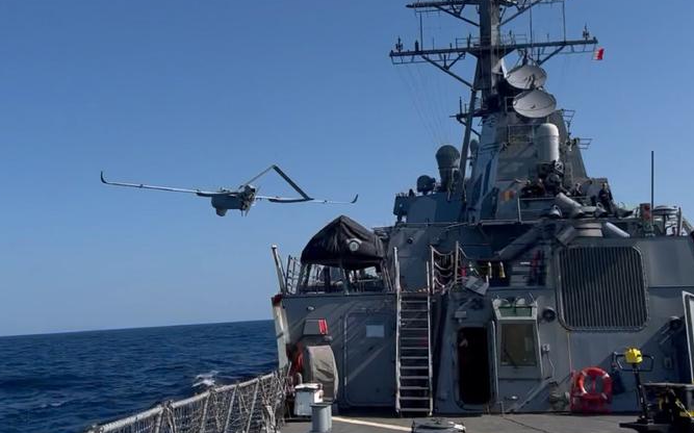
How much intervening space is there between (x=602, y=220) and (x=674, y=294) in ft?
6.45

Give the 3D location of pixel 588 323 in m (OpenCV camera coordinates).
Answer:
(4.46, 1.97, 14.42)

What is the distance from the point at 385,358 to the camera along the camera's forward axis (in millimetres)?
14614

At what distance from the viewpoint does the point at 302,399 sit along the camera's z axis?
12732 millimetres

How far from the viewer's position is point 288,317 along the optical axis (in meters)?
15.0

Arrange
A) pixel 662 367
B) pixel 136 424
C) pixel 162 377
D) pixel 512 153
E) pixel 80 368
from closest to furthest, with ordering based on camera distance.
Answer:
pixel 136 424 → pixel 662 367 → pixel 512 153 → pixel 162 377 → pixel 80 368

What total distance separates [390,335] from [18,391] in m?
25.1

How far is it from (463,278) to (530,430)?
3420 millimetres

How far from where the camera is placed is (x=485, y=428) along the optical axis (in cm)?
1238

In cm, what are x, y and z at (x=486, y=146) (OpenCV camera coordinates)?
(397, -201, 2190)

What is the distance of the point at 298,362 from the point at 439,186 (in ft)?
47.2

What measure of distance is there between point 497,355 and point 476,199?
8.41 meters

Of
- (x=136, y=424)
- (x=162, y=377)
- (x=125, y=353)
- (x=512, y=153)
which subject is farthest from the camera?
(x=125, y=353)

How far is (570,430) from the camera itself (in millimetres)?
12079

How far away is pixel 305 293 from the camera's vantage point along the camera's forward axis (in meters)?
16.7

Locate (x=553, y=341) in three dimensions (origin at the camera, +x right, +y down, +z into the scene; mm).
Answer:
(3773, 2296, 14283)

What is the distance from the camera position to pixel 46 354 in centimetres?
7131

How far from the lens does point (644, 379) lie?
1406 cm

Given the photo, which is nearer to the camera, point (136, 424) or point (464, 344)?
point (136, 424)

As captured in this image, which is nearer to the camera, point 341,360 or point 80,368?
point 341,360

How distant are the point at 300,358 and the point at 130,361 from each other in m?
41.5

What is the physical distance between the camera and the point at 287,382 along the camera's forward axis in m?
13.7

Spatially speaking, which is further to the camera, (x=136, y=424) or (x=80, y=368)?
(x=80, y=368)
